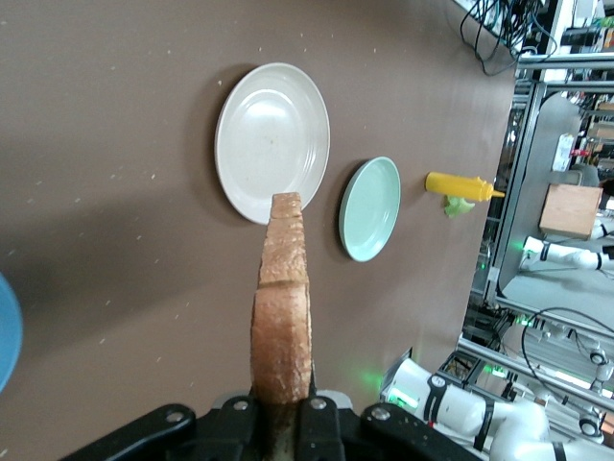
Depth estimate for the surface at (314, 350), please. [cm] around 71.8 cm
Estimate the camera's range to the surface at (547, 257). [cm] around 266.9 cm
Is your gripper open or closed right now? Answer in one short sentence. It is closed around the bread-like item it is holding.
Which is nearer to the camera, would you say: the beige plate at (271, 142) or the slice at (283, 317)? the slice
Length of the straight line joining the beige plate at (271, 142) and the slice at (283, 317) (cm)? around 40.1 cm
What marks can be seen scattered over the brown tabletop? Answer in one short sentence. Small pale specks are scattered over it.
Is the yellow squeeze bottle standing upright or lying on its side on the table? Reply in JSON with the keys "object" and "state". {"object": "yellow squeeze bottle", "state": "lying on its side"}
